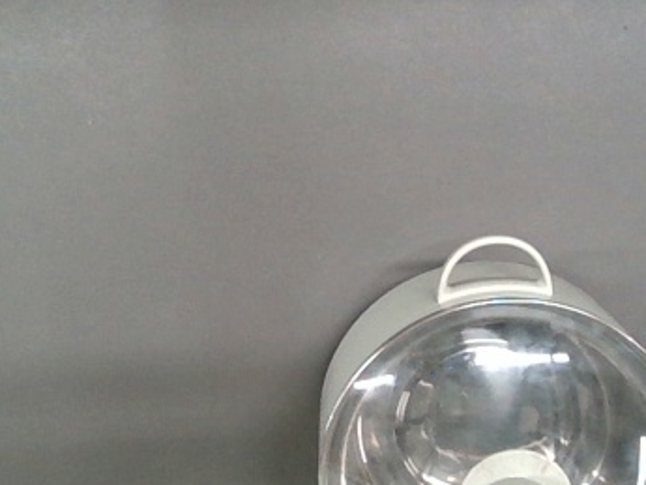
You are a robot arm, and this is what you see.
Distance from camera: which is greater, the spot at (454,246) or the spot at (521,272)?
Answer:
The spot at (454,246).
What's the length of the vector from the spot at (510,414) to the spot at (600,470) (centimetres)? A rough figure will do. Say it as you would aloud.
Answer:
Eight centimetres.
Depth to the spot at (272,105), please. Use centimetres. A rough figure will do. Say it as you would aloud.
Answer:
Fifty-five centimetres.
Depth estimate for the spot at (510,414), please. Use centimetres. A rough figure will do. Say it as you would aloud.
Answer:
Fifty-five centimetres.
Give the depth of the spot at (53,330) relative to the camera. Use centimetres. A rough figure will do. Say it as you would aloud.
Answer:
Fifty-eight centimetres.
